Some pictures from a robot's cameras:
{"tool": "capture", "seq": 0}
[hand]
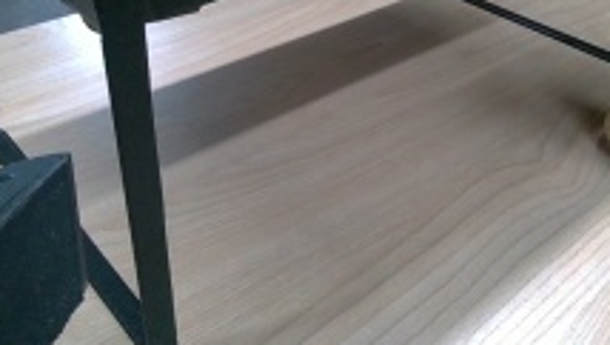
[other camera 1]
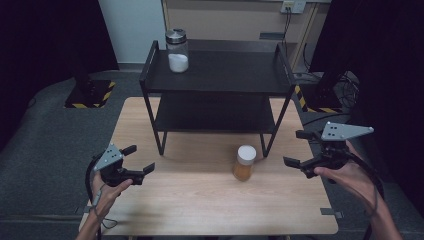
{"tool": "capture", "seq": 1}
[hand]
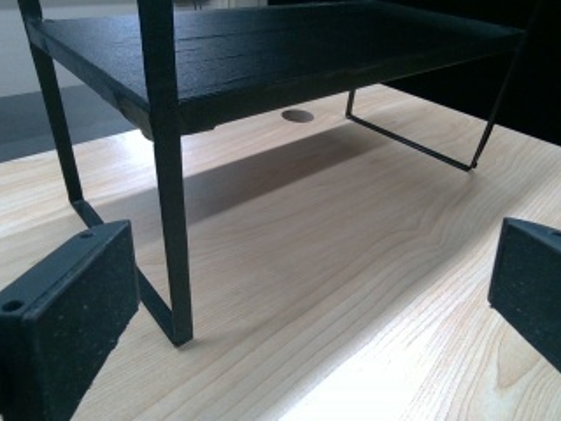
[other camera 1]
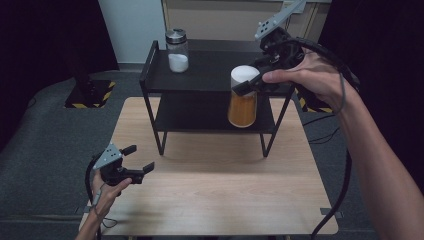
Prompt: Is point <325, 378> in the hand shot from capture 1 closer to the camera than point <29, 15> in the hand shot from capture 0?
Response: Yes

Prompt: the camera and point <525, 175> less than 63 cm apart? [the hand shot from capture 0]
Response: Yes

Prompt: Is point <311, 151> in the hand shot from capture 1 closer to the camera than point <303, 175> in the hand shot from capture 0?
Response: No

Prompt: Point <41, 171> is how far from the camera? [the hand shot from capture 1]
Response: Roughly 51.2 cm

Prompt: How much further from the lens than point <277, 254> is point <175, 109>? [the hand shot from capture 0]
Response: Roughly 12.4 cm

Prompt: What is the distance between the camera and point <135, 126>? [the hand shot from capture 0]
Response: Roughly 24.6 cm

